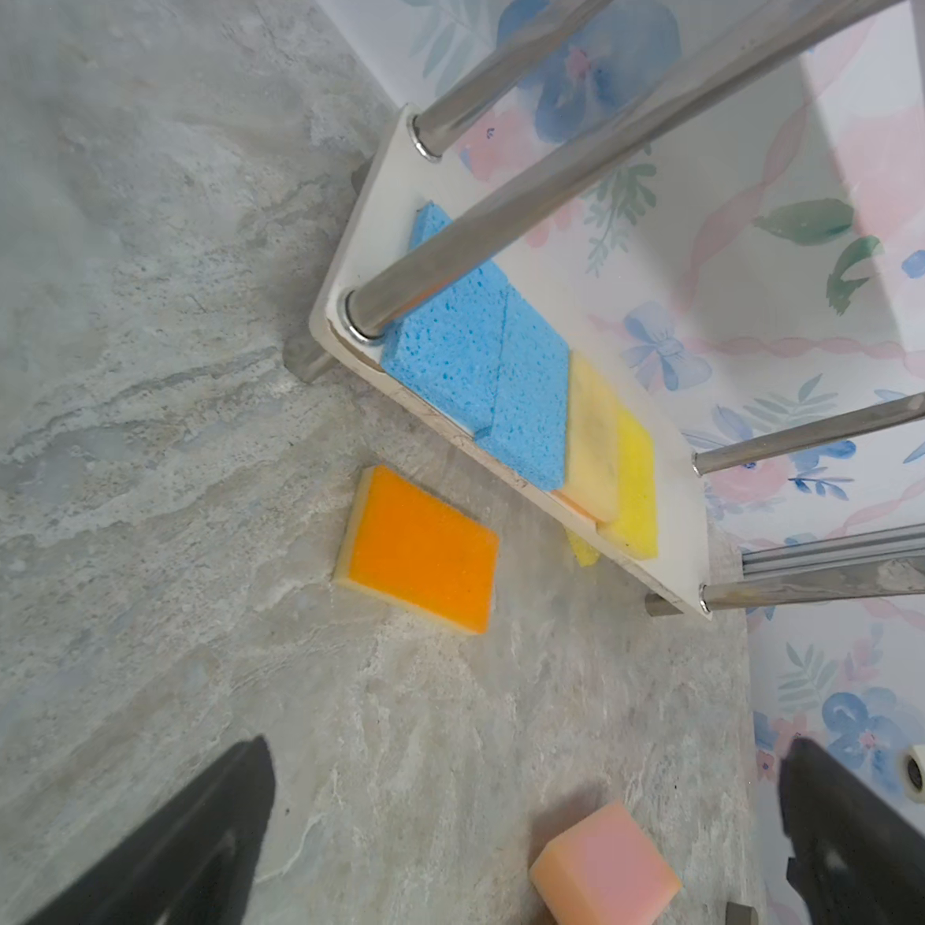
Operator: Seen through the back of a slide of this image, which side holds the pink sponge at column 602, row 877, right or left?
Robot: Left
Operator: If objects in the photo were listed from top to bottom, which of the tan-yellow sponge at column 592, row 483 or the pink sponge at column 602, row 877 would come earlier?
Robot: The tan-yellow sponge
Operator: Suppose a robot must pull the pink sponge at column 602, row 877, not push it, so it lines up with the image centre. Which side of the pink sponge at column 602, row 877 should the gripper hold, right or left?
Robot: Left
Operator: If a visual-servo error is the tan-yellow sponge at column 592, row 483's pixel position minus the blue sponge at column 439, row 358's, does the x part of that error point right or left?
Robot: Right
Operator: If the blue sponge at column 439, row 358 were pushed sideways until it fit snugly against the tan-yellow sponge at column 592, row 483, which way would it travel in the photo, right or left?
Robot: Right
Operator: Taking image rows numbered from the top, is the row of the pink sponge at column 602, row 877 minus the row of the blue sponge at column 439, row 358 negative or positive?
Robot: Positive
